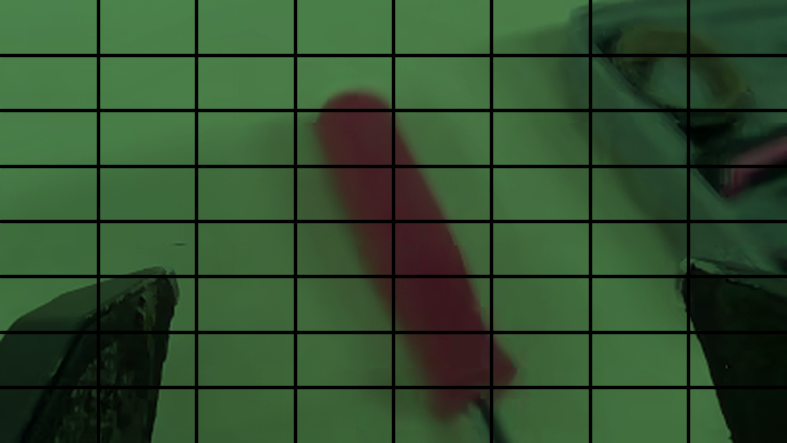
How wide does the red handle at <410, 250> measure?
0.022 meters

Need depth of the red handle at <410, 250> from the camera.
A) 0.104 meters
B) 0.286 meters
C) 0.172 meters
C) 0.172 meters

